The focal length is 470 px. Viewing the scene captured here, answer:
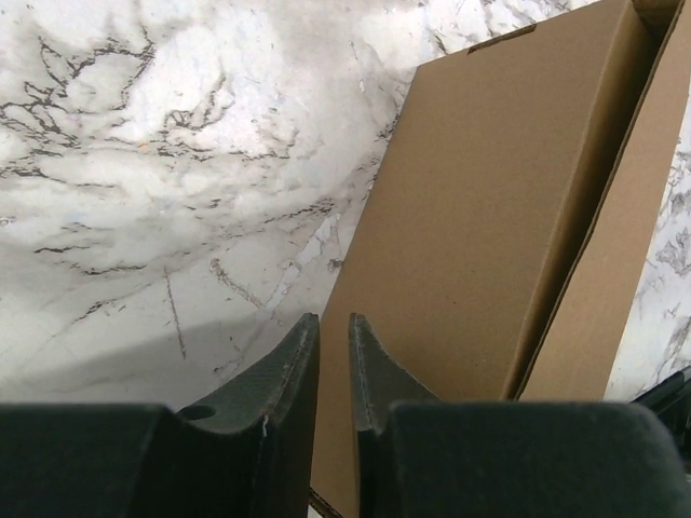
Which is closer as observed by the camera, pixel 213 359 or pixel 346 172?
pixel 213 359

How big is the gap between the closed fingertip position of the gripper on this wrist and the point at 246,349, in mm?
43

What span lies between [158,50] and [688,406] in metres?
0.492

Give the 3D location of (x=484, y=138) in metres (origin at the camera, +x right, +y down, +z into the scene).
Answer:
(0.048, -0.041, 0.159)

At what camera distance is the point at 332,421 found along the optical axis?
16.7 cm

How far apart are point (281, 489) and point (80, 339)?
101 mm

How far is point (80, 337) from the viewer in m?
0.143

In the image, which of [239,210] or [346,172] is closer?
[239,210]

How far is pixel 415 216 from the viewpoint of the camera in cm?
17.2

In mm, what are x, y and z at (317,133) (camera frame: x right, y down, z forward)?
(-11, -49, 184)

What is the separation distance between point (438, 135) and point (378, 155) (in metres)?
0.031

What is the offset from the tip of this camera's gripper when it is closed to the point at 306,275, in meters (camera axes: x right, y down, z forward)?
(-0.012, -0.014, 0.037)

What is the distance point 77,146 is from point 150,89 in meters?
0.029

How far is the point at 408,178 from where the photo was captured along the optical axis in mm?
184

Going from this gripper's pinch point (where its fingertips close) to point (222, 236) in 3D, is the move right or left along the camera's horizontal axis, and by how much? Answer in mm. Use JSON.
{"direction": "left", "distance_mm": 40}

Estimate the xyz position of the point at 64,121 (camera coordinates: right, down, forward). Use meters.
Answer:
(-0.081, -0.040, 0.136)

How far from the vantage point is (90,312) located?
14.4 cm

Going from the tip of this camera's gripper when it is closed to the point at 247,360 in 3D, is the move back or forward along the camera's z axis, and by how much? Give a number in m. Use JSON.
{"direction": "forward", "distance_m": 0.026}

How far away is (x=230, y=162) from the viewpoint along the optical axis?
0.165 m

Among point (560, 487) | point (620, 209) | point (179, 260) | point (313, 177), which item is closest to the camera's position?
point (560, 487)

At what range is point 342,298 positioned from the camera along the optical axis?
187 mm

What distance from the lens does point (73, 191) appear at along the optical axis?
0.456 feet

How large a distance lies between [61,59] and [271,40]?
69mm

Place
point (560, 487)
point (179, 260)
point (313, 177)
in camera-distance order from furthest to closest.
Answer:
point (313, 177)
point (179, 260)
point (560, 487)

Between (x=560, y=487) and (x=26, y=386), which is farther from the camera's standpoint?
(x=26, y=386)

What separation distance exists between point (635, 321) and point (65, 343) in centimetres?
38.1

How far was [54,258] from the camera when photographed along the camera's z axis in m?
0.137
